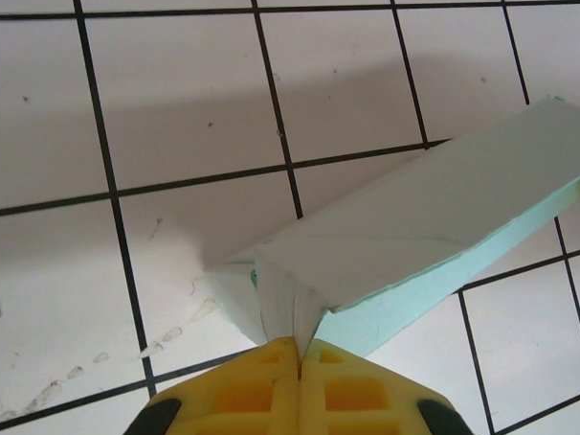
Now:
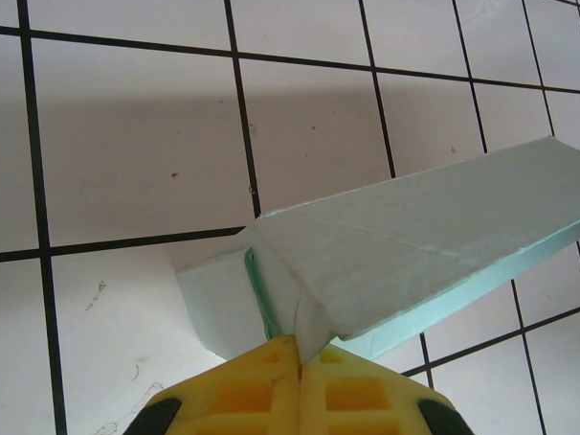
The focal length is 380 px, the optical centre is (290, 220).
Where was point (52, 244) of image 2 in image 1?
[118, 189]
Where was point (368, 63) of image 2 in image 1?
[388, 2]
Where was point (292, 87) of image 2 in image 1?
[312, 35]
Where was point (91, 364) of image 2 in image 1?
[158, 282]
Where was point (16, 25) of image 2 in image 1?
[72, 10]
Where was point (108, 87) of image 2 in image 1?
[149, 54]
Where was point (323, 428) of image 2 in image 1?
on the gripper
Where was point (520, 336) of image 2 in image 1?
[562, 262]
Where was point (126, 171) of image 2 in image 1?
[171, 124]
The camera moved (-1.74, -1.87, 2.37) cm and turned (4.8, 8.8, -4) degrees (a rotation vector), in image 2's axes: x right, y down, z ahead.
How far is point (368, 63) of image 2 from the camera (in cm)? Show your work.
Match in image 1: (388, 2)
Lens distortion: small
Corrected for the turn = (388, 2) rotated by (-4.8, -8.8, 4) degrees = (338, 53)
Disparity in x = 338 - 368 = -30 px
Pixels from centre = 338 - 290 = 48 px
Depth = (focal length × move right - pixels from centre × move ahead) / disparity = (380 × (-1.74) - 48 × 2.37) / (-30) = (-661.2 - 113.76) / (-30) = -774.96 / (-30) = 25.8 cm
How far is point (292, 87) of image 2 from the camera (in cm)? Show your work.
Match in image 1: (312, 35)
Lens distortion: small
Corrected for the turn = (312, 35) rotated by (-4.8, -8.8, 4) degrees = (265, 73)
Disparity in x = 265 - 292 = -27 px
Pixels from centre = 265 - 290 = -25 px
Depth = (focal length × move right - pixels from centre × move ahead) / disparity = (380 × (-1.74) - (-25) × 2.37) / (-27) = (-661.2 - (-59.25)) / (-27) = -601.95 / (-27) = 22.3 cm
